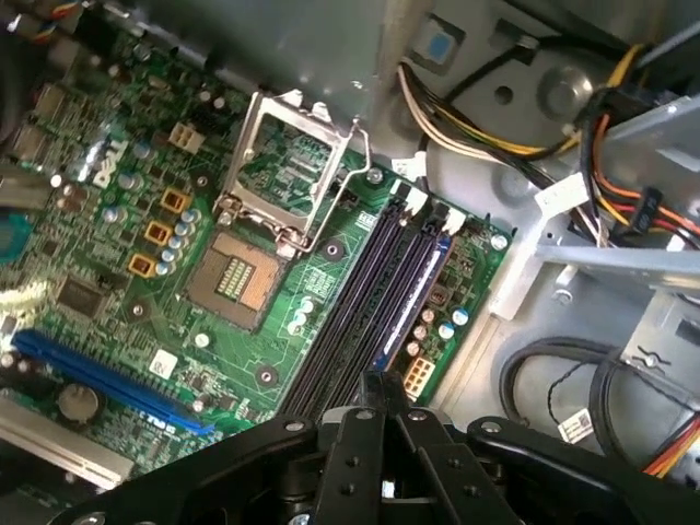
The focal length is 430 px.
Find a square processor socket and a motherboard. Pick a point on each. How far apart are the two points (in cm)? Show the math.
Square processor socket: pixel (234, 283), depth ≈ 22.2 cm
Motherboard: pixel (212, 263), depth ≈ 21.9 cm
Gap in the image plane ≈ 1.5 cm
Depth gap = 22.2 - 21.9 = 0.3 cm
Straight-line distance = √(gap in the image plane² + depth gap²) = √(1.5² + 0.3²) = 1.5 cm
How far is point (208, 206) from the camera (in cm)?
21.9
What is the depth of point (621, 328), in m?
0.237
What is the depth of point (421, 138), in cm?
22.0
